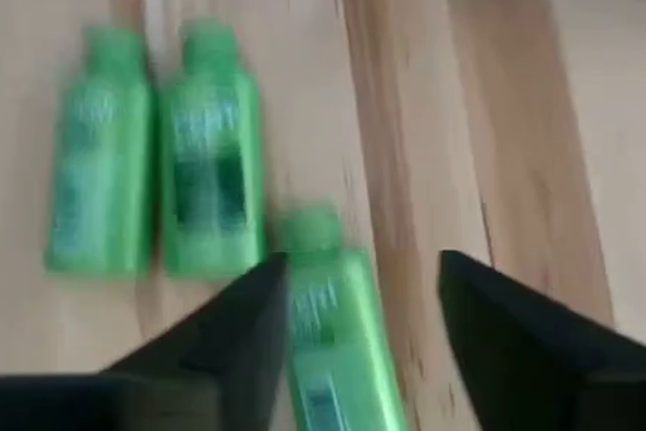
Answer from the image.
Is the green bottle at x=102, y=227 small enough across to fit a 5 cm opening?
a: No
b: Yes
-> b: Yes
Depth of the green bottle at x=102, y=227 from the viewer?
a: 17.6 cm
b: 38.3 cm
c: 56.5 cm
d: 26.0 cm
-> a: 17.6 cm
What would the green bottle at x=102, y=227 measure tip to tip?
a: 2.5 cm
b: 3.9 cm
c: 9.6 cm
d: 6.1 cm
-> c: 9.6 cm
